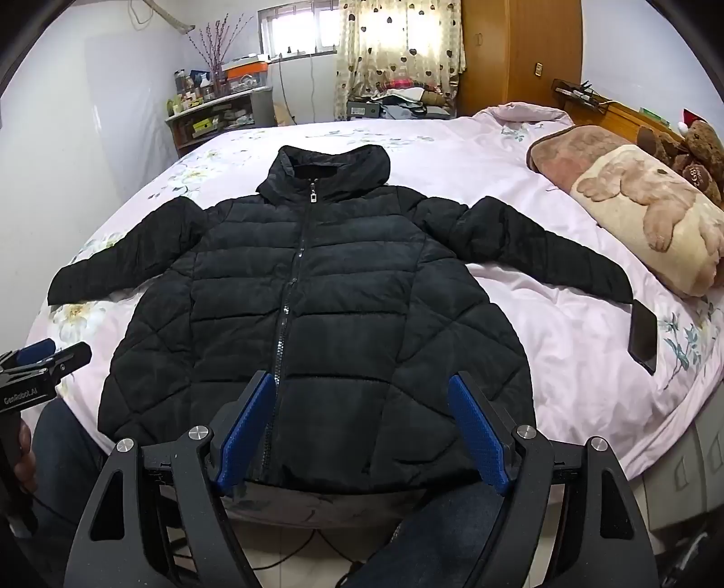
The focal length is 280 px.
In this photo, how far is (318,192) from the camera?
1.693 ft

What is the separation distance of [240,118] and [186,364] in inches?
75.93

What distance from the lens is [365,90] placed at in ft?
5.33

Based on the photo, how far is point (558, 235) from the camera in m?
0.42

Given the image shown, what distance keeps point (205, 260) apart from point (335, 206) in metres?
0.24

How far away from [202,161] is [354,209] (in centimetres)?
76.0

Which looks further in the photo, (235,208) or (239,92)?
(239,92)

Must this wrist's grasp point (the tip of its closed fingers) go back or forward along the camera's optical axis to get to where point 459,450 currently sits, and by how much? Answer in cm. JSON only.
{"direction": "forward", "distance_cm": 6.3}

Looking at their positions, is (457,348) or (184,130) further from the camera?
(184,130)

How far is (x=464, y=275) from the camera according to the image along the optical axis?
0.35 meters

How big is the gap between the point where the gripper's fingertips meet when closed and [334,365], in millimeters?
139

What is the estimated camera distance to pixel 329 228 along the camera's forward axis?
422 millimetres

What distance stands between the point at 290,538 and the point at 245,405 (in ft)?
1.64

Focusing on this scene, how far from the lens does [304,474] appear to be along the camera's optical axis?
0.646ft

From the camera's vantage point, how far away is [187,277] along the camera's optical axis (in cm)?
36.4

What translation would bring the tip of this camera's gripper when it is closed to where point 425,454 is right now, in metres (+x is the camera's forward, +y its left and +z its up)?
(0.067, -0.051, -0.085)

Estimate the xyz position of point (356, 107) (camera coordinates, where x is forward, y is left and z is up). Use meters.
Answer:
(1.575, 0.023, 1.344)

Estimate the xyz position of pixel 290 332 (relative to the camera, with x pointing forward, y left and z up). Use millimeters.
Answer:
(290, 74, -31)

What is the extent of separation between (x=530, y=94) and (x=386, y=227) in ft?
4.83

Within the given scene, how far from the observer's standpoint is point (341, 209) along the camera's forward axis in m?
0.47

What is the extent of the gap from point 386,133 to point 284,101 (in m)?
1.37

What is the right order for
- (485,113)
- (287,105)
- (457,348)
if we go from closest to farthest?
(457,348)
(485,113)
(287,105)

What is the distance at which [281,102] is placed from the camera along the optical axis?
1.71 m

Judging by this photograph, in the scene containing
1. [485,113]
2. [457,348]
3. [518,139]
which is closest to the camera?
[457,348]

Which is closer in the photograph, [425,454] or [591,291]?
[425,454]

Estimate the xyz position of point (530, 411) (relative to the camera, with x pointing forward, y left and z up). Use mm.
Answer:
(194, -146, -93)

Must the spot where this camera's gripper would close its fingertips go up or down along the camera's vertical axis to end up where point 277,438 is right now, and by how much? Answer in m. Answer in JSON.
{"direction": "down", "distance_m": 0.082}
